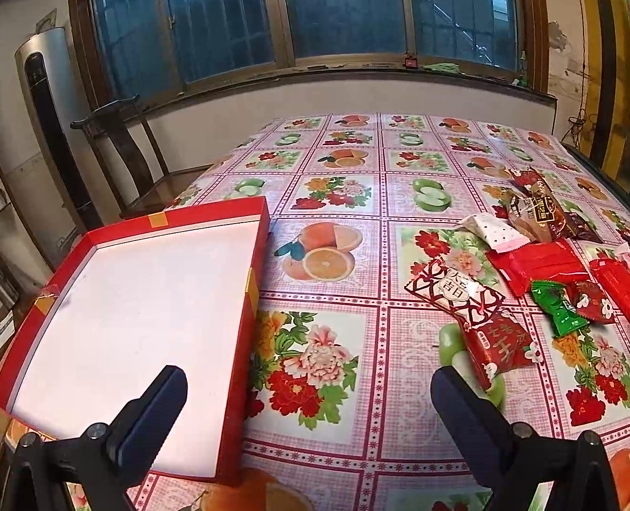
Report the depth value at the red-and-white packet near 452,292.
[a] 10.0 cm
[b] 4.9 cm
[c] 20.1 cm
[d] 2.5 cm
c
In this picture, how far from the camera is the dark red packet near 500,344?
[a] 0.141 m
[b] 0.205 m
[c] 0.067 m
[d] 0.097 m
a
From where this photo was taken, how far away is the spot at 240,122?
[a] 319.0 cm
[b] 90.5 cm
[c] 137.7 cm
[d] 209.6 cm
c
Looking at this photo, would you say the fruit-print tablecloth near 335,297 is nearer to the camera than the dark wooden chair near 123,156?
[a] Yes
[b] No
a
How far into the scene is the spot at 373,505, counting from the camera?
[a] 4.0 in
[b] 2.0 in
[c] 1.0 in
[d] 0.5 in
a
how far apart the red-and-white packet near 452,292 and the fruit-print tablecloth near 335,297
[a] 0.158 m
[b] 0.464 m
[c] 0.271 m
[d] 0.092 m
d
